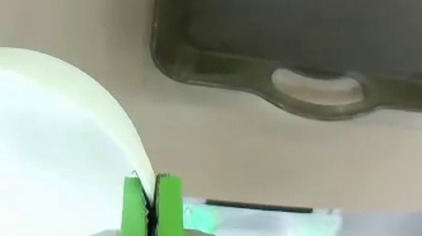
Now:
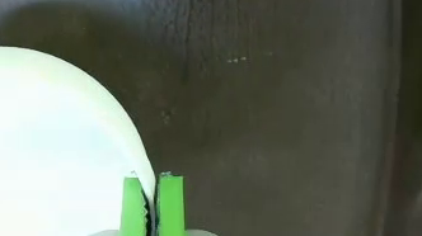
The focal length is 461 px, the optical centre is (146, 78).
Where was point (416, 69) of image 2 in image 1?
out of view
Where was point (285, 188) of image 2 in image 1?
[406, 13]
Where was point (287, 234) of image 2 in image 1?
[399, 47]
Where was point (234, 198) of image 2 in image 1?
[380, 12]
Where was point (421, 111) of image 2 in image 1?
out of view
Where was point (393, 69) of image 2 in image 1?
out of view
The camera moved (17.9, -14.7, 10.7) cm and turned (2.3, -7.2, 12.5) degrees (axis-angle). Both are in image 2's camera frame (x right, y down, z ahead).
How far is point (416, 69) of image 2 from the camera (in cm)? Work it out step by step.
In image 1: out of view, so can't triangulate
Depth by eye ≈ 18.3 cm
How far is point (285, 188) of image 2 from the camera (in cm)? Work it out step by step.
In image 1: (406, 13)
Lens distortion: too large to triangulate
Depth by eye ≈ 21.5 cm
